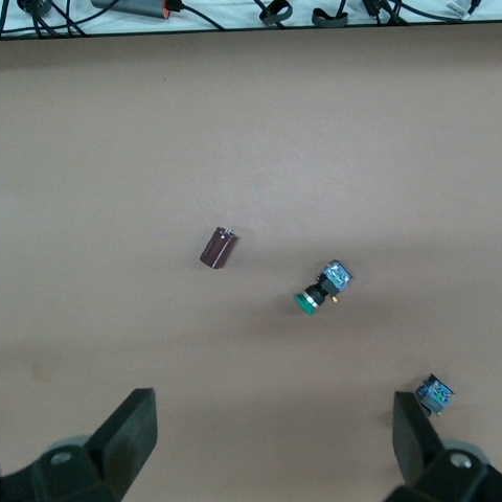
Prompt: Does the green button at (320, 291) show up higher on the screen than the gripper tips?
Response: Yep.

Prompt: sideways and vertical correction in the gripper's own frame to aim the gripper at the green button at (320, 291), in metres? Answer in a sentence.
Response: To center the green button at (320, 291) on the tool axis, the gripper moves 0.035 metres to the right and 0.037 metres down.

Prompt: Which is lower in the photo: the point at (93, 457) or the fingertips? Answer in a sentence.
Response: In the photo, the point at (93, 457) appears lower than the fingertips.

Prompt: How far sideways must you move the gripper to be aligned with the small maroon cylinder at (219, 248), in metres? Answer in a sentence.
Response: The horizontal offset in the image from the tool tip to the small maroon cylinder at (219, 248) is 0.099 metres to the left.

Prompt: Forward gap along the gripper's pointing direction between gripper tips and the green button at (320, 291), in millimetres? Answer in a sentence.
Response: Only counting the approach direction, the green button at (320, 291) is forward of the fingertip plane by 381 millimetres.

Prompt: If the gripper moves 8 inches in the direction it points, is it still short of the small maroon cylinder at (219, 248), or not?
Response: Yep.

